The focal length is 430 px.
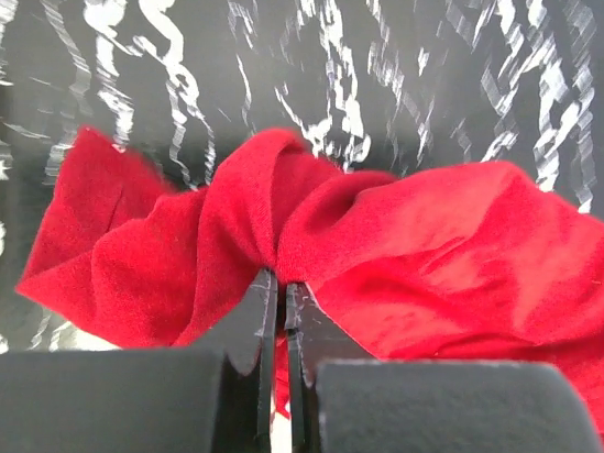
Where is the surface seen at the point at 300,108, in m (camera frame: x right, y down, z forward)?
(-0.001, -0.096, 0.349)

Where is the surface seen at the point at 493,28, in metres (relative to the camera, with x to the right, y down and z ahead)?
(0.176, -0.183, 0.397)

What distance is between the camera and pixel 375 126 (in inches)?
14.35

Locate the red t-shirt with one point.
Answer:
[398, 256]

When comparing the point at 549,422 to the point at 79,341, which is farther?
the point at 79,341

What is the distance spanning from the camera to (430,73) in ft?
1.245

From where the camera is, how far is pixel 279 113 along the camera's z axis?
34.5cm

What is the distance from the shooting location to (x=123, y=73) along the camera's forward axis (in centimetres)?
31.6

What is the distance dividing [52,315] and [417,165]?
0.310 meters

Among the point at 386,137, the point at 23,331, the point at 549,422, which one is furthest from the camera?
the point at 386,137

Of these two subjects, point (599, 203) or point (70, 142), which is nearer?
point (70, 142)

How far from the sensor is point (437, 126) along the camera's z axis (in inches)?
14.91

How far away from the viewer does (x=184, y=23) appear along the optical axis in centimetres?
32.8

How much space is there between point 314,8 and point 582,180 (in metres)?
0.299

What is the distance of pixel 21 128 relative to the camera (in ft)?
0.978

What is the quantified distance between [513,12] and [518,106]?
8.9 centimetres

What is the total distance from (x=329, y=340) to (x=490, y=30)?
406mm

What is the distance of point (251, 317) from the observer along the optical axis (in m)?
0.101
